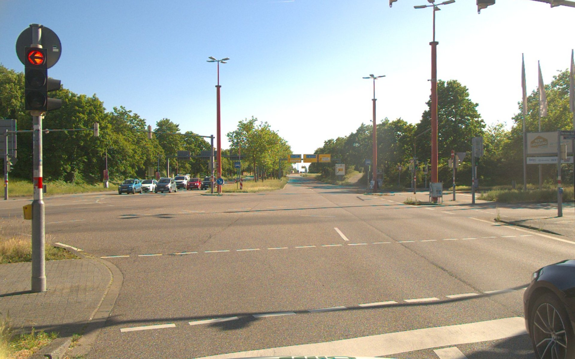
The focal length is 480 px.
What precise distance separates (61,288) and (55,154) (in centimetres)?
6017

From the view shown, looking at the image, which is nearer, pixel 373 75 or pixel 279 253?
pixel 279 253

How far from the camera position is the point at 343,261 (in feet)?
30.4

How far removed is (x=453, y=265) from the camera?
8.82 metres

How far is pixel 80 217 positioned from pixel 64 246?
9751 mm

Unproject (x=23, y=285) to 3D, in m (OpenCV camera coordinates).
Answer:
(-3.92, 1.51, 7.05)

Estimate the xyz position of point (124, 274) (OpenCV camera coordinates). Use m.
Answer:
(-2.80, 1.55, 8.04)

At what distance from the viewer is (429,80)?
32.0 meters

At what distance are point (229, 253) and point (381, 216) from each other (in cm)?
1073

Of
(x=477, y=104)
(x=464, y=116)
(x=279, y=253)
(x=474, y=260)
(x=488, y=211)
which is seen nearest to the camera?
(x=474, y=260)

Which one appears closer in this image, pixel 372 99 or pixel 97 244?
pixel 97 244

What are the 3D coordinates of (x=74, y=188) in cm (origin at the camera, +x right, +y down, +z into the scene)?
(-2713, 146, 6017)

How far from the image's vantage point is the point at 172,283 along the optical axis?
23.9ft

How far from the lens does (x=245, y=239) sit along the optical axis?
12.4 metres

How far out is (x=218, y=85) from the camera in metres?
47.9

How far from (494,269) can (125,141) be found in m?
75.3

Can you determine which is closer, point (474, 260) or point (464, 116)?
point (474, 260)

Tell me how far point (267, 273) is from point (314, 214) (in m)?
12.7

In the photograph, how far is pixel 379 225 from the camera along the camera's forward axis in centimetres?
1619

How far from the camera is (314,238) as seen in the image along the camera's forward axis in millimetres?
12569

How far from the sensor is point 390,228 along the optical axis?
1520 centimetres

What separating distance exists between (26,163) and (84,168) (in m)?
10.9

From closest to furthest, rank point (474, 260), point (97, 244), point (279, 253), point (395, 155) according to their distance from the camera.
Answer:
point (474, 260)
point (279, 253)
point (97, 244)
point (395, 155)
